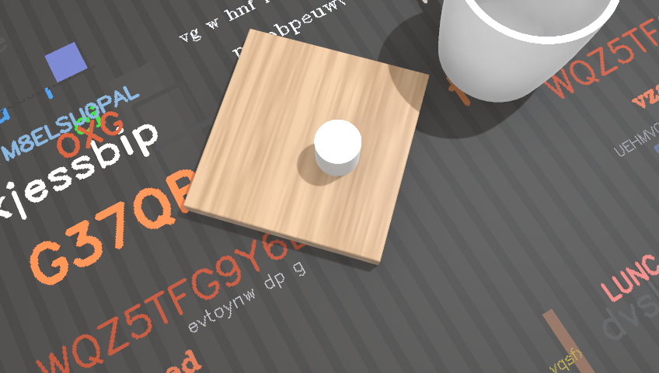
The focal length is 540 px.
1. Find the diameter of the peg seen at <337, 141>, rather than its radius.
2.3cm
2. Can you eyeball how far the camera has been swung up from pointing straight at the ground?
17°
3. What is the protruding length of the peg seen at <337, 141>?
1.9cm
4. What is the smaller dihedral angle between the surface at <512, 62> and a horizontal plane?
88°
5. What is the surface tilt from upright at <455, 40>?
4°
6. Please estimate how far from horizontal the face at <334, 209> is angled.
0°
